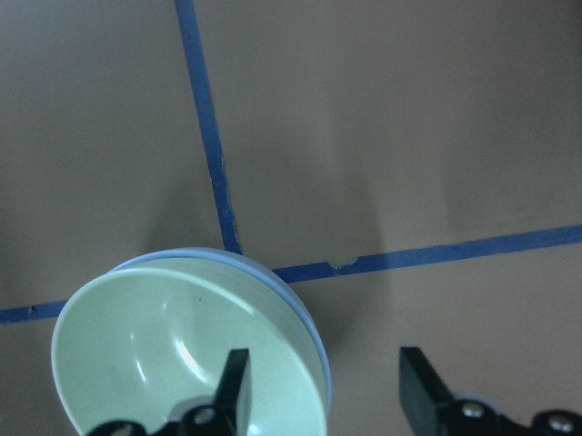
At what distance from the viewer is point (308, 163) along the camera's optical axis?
23.3 cm

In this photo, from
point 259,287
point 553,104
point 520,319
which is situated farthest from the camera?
point 520,319

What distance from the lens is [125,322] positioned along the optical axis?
229mm

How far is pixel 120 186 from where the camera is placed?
0.247 m

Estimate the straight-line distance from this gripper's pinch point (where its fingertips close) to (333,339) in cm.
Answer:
9.3

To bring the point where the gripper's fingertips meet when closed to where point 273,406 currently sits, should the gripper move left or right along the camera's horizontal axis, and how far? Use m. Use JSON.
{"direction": "left", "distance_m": 0.024}

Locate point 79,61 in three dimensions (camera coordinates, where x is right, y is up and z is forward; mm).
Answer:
(-122, 86, 235)

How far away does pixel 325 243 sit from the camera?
0.240m

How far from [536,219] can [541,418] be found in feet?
0.484

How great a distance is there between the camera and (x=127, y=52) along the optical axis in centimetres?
23.1

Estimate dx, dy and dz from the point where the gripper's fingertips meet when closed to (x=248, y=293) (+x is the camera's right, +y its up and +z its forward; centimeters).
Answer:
(-3.2, 2.6, 2.3)

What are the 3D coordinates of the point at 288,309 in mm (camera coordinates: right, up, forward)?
(-4, -44, 198)

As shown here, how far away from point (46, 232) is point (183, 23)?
0.150m

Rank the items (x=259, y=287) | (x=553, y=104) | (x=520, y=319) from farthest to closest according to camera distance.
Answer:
(x=520, y=319) → (x=553, y=104) → (x=259, y=287)

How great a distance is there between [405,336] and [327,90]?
0.147 m

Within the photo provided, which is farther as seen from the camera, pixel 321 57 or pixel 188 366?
pixel 188 366

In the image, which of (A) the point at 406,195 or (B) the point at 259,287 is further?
(A) the point at 406,195

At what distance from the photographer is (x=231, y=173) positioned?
239 millimetres

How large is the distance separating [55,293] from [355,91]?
0.222 metres

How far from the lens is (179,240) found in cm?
25.0

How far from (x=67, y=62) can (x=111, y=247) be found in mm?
109

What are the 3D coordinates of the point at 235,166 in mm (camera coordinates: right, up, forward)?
(-34, 27, 237)

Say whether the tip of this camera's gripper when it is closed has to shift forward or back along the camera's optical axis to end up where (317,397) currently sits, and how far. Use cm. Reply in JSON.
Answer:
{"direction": "forward", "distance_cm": 2.7}

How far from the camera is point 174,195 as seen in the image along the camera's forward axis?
9.63 inches

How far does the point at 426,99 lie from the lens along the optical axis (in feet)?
0.720

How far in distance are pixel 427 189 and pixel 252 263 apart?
0.103 metres

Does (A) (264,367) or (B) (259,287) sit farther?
(A) (264,367)
